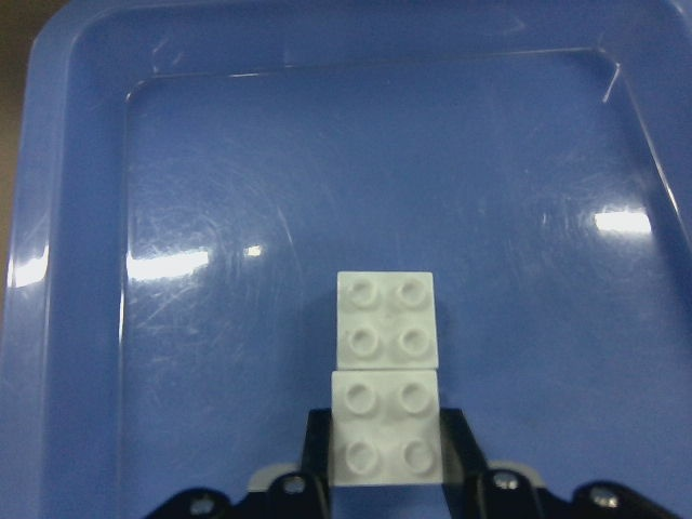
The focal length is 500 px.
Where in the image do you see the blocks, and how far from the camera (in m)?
(386,323), 0.159 m

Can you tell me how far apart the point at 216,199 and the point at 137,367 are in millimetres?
68

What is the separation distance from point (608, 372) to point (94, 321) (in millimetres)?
180

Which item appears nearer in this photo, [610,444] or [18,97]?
[610,444]

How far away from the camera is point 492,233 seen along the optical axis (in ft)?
0.640

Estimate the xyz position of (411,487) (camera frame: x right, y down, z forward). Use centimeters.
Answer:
(1.9, 7.5, 16.2)

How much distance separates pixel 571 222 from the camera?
0.650ft

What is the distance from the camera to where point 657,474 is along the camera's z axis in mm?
167

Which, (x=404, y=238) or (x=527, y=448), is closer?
(x=527, y=448)

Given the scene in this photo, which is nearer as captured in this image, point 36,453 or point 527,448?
point 36,453

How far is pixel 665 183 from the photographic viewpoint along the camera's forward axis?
20.5 cm

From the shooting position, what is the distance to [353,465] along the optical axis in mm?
142

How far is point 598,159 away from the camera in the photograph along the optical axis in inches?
8.22

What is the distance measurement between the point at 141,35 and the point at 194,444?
0.156 m

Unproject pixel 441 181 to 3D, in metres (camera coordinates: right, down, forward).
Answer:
(0.036, -0.030, 0.202)

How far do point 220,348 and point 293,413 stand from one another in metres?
0.034

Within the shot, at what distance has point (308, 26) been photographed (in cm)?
20.5

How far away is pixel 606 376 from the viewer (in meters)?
0.177
